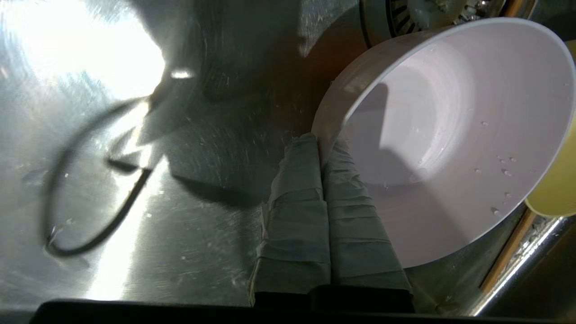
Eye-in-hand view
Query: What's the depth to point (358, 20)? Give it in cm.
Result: 15.7 cm, roughly.
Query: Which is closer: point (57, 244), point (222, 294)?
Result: Looks like point (57, 244).
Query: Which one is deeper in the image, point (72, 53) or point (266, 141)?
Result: Point (266, 141), by depth.
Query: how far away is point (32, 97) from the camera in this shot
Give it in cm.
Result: 12.6 cm, roughly.
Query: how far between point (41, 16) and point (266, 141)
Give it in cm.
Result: Roughly 11.2 cm in a straight line.
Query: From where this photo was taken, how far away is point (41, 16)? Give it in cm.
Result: Somewhere near 11.6 cm.
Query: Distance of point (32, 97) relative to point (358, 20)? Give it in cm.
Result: It's about 16.2 cm.
